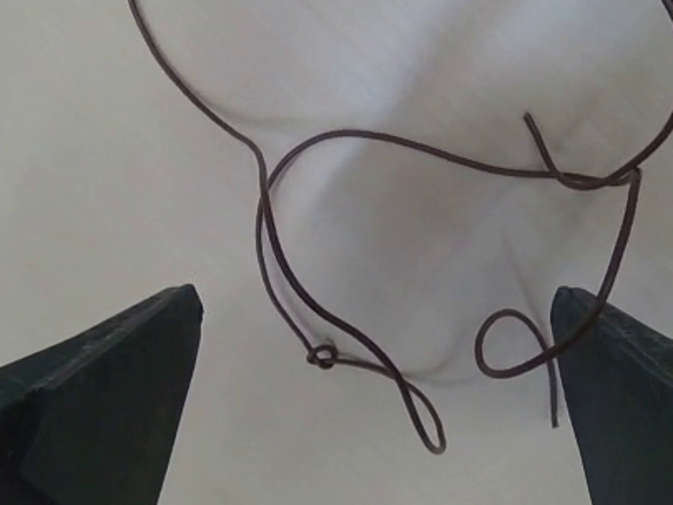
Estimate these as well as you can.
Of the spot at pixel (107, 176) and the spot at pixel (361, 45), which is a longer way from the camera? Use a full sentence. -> In this photo, of the spot at pixel (107, 176) and the spot at pixel (361, 45), the more distant one is the spot at pixel (107, 176).
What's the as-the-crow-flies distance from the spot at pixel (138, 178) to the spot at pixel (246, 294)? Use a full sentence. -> A string stretched from the spot at pixel (138, 178) to the spot at pixel (246, 294) would measure 5.1 cm.
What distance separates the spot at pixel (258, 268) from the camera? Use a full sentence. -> The distance between the lens and the spot at pixel (258, 268) is 20.9 cm.
